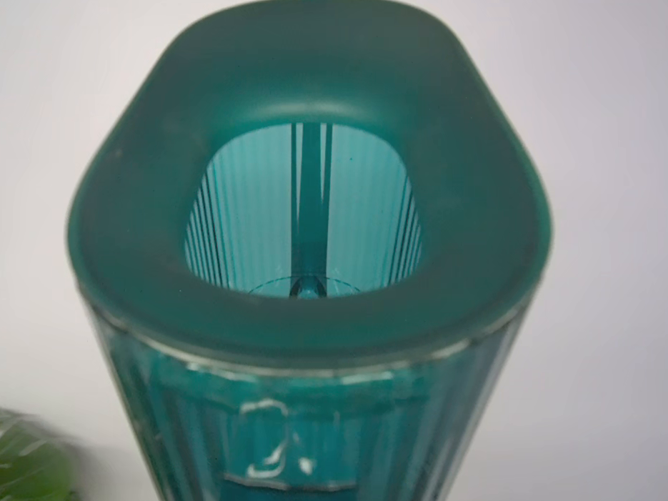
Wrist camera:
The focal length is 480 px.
What's nearer the camera in this picture, the surface at (574,384) or the surface at (65,32)?
surface at (65,32)
Estimate how far from the lens the surface at (606,70) is. [centimetres]
48.0
the camera and the surface at (14,307) more than 20 cm apart?
Yep.
